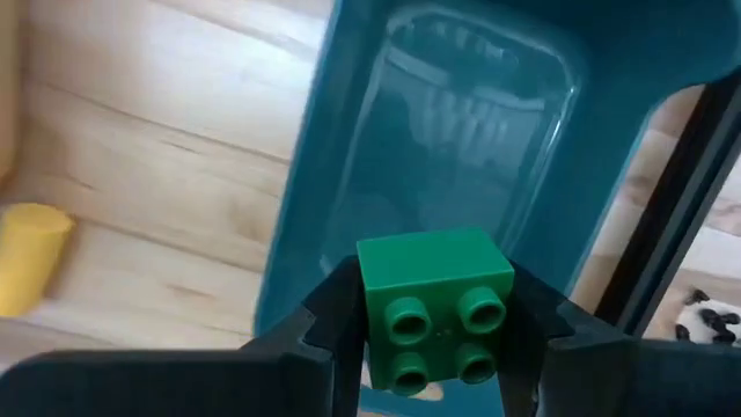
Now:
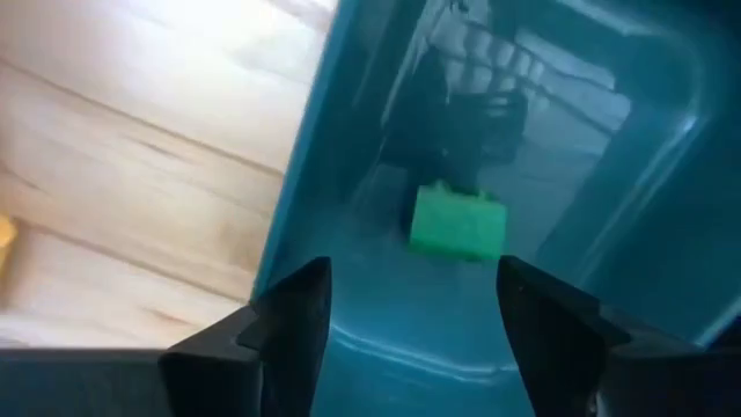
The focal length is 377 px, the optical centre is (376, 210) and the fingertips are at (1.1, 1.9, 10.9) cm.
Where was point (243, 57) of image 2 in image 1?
[240, 74]
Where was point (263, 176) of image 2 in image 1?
[261, 161]
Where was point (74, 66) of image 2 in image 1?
[118, 93]
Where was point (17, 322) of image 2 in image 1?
[68, 310]
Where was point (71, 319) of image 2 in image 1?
[111, 302]
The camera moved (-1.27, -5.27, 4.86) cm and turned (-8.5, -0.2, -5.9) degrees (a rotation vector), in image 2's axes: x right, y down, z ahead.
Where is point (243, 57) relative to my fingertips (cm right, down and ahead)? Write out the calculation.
Same point in image 1: (240, 74)
Lens distortion: small
Without the rotation = (240, 74) rotated by (8.5, 0.2, 5.9) degrees = (251, -8)
Parallax in y = -8 - 57 = -65 px
Pixels from centre = -8 - 210 = -218 px
Depth = (focal length * move down - pixels from centre * move ahead) / parallax = (377 * (-5.27) - (-218) * 4.86) / (-65) = (-1986.79 - (-1059.48)) / (-65) = -927.31 / (-65) = 14.3 cm
Right of the camera = (x - centre x) * depth / focal length = (243 - 376) * 14.3 / 377 = -5.0 cm
Down from the camera = (y - centre y) * depth / focal length = (57 - 210) * 14.3 / 377 = -5.8 cm
From the fingertips = (right, down, depth) - fingertips = (-5.0, -5.8, 14.3) - (1.1, 1.9, 10.9) = (-6.1, -7.7, 3.4) cm
Is that point where the fingertips would close? no
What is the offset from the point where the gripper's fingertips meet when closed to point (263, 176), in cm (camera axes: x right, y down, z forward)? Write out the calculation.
Same point in image 1: (261, 161)
Lens distortion: small
Without the rotation = (261, 161) rotated by (8.5, 0.2, 5.9) degrees = (267, 91)
Parallax in y = 91 - 176 = -85 px
Pixels from centre = 91 - 210 = -119 px
Depth = (focal length * move down - pixels from centre * move ahead) / parallax = (377 * (-5.27) - (-119) * 4.86) / (-85) = (-1986.79 - (-578.34)) / (-85) = -1408.45 / (-85) = 16.6 cm
Right of the camera = (x - centre x) * depth / focal length = (263 - 376) * 16.6 / 377 = -5.0 cm
Down from the camera = (y - centre y) * depth / focal length = (176 - 210) * 16.6 / 377 = -1.5 cm
From the fingertips = (right, down, depth) - fingertips = (-5.0, -1.5, 16.6) - (1.1, 1.9, 10.9) = (-6.1, -3.4, 5.7) cm
Is that point where the fingertips would close? no
